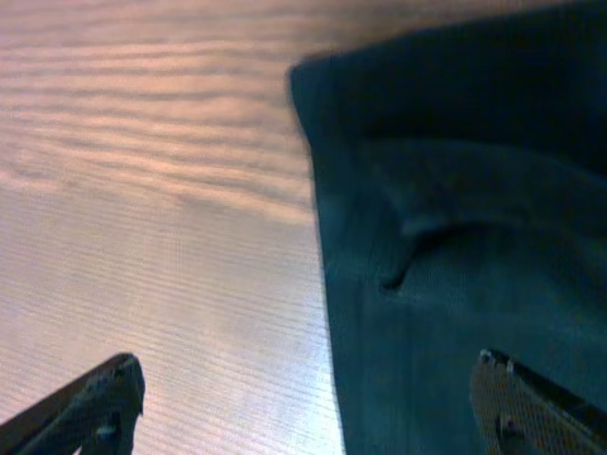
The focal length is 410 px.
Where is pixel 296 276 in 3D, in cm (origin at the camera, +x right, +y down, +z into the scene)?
(-0.3, 2.3, 19.3)

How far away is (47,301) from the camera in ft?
0.842

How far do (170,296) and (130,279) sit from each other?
27mm

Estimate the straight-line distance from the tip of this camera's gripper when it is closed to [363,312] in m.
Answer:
0.091

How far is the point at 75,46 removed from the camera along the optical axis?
225mm

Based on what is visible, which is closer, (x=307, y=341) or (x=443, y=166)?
(x=443, y=166)

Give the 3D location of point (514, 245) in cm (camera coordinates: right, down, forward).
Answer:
(8.2, 0.7, 15.7)

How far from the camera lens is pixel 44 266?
25.4 cm

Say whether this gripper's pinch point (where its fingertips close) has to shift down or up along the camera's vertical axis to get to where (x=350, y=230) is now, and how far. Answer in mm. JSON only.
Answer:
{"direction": "up", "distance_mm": 33}

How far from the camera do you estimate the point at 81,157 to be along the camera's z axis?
0.762 ft

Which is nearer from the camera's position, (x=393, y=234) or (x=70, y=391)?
(x=70, y=391)

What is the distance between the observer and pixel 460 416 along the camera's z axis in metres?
0.174

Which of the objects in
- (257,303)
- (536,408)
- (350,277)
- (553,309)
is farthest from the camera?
(257,303)

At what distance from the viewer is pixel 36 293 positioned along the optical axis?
26.0cm

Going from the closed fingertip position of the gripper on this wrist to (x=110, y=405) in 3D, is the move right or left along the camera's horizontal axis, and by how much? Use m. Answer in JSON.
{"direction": "left", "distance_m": 0.038}

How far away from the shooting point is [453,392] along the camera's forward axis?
0.571 ft

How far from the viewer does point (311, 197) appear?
0.186m

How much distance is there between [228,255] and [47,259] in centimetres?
12.9

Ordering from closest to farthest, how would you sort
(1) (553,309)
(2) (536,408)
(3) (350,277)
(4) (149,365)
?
(2) (536,408) → (1) (553,309) → (3) (350,277) → (4) (149,365)

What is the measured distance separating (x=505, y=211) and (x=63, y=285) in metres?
0.245

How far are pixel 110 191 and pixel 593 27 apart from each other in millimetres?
230

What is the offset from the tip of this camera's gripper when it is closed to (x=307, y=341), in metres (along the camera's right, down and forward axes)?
(0.002, 0.020, 0.100)

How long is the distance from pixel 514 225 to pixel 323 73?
100 mm

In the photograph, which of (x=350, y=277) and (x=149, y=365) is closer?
(x=350, y=277)

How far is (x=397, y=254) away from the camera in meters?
0.172

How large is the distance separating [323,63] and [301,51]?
1.2cm

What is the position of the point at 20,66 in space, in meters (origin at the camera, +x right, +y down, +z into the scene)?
(-0.166, -0.095, 0.242)
